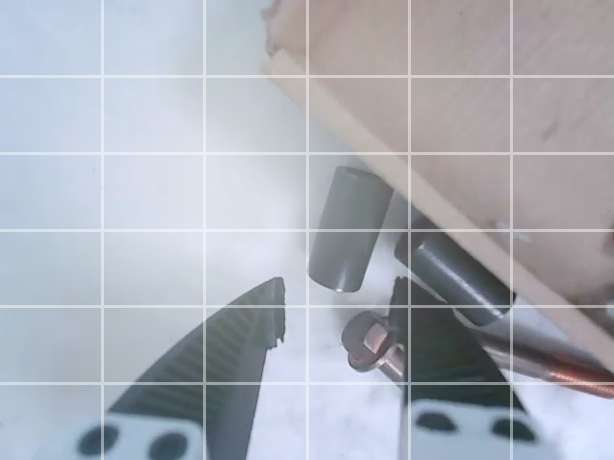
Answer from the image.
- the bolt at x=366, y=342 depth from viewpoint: 0.15 m.
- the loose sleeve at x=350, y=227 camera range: 0.14 m.
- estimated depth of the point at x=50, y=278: 0.17 m.
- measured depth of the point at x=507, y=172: 0.14 m.
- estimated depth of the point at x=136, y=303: 0.17 m.
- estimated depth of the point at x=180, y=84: 0.15 m.
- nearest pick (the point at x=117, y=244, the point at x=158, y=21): The point at x=158, y=21.
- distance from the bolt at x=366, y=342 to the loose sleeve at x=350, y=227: 0.04 m.
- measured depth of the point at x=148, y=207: 0.16 m.
